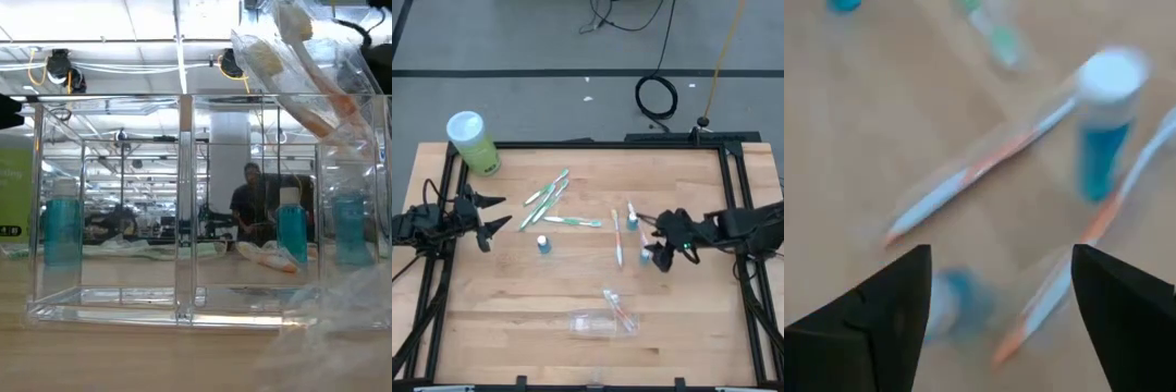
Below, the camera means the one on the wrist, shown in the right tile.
Query: distance camera the blurred blue tube at (x=965, y=300)
Tell me briefly.
Result: The camera is 19.9cm from the blurred blue tube at (x=965, y=300).
Query: side-to-side offset of the blurred blue tube at (x=965, y=300) from fingertips
Tell me briefly.
Result: Approximately 1.2cm left.
Query: Identify whether the end effector should move up or down in the wrist image to point at the blurred blue tube at (x=965, y=300). Tell me briefly.
Result: Move down in the image.
